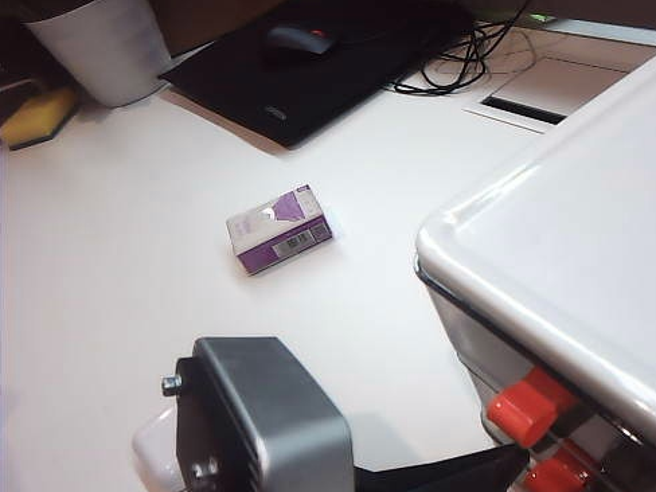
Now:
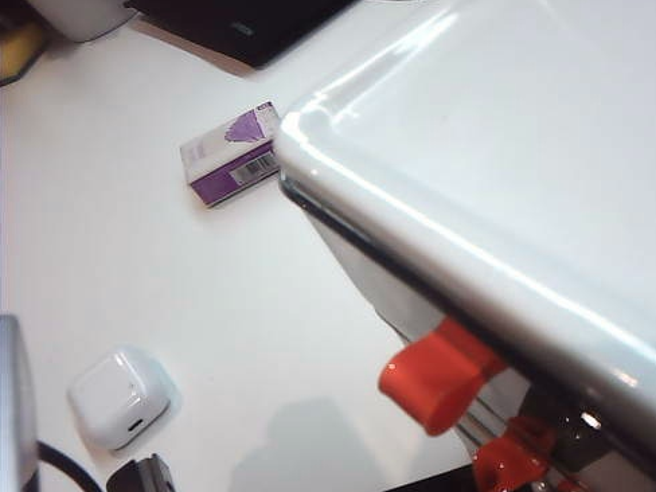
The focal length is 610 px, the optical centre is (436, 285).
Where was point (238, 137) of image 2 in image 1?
[280, 216]
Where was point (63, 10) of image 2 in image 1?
[99, 78]
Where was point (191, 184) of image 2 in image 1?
[238, 256]
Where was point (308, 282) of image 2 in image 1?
[346, 349]
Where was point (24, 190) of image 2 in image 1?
[67, 248]
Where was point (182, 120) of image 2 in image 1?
[219, 192]
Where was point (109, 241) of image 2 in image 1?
[156, 301]
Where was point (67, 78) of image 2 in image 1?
[102, 142]
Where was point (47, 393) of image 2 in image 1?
[106, 440]
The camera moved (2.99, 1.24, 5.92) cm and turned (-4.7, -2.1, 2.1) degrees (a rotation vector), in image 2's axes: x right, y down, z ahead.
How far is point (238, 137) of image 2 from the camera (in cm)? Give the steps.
Same point in image 1: (280, 216)
Lens distortion: small
Corrected for the turn = (280, 216) rotated by (4.7, 2.1, -2.1) degrees = (299, 171)
Disparity in x = 299 − 238 = 61 px
Pixels from centre = 299 − 436 = -137 px
Depth = (focal length × move right − pixels from centre × move ahead) / disparity = (610 × 2.99 − (-137) × 5.92) / 61 = (1823.9 − (-811.04)) / 61 = 2634.94 / 61 = 43.2 cm
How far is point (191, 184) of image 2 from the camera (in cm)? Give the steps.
Same point in image 1: (238, 256)
Lens distortion: small
Corrected for the turn = (238, 256) rotated by (4.7, 2.1, -2.1) degrees = (259, 213)
Disparity in x = 259 − 191 = 68 px
Pixels from centre = 259 − 436 = -177 px
Depth = (focal length × move right − pixels from centre × move ahead) / disparity = (610 × 2.99 − (-177) × 5.92) / 68 = (1823.9 − (-1047.84)) / 68 = 2871.74 / 68 = 42.2 cm
